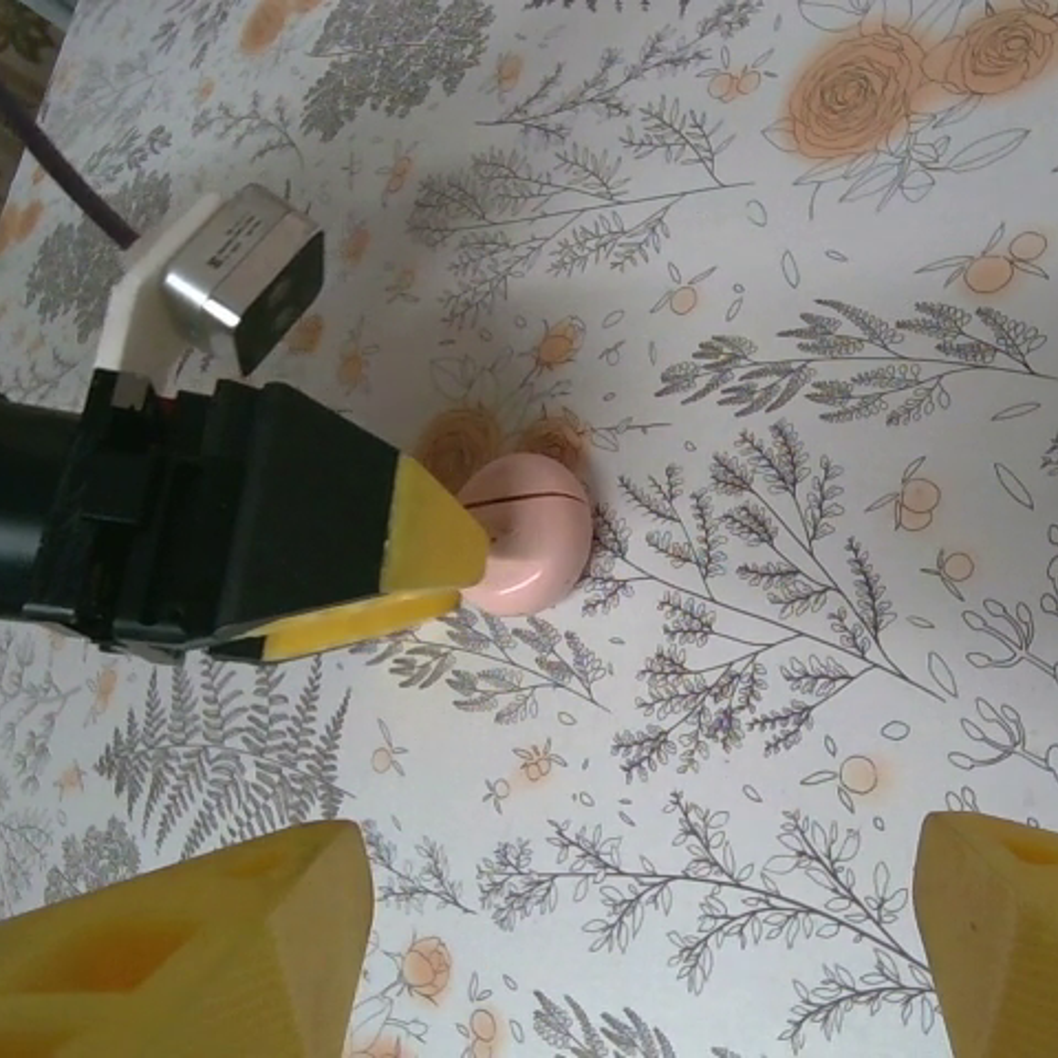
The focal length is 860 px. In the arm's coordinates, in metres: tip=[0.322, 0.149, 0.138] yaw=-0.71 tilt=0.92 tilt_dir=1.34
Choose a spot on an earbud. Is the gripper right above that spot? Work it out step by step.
Earbud: at (525, 497)
Where the gripper would land: (925, 839)
Gap right in the image ≈ -0.098 m
Gap up in the image ≈ 0.097 m
Image right, in the arm's axes = (cos(yaw), sin(yaw)) = (cos(-0.71), sin(-0.71)) = (0.758, -0.652)
Image up, in the arm's axes = (-sin(yaw), cos(yaw)) = (0.652, 0.758)
Move = gap right * image right + gap up * image up = -0.098 * (0.758, -0.652) + 0.097 * (0.652, 0.758) = (-0.011, 0.137) m
Goal = tip + move = (0.322, 0.149) + (-0.011, 0.137) = (0.311, 0.286) m
Distance to move = sqrt((-0.011)^2 + 0.137^2) = 0.137 m
Lined up (within 0.02 m)? 0.137 >= 0.02, so no
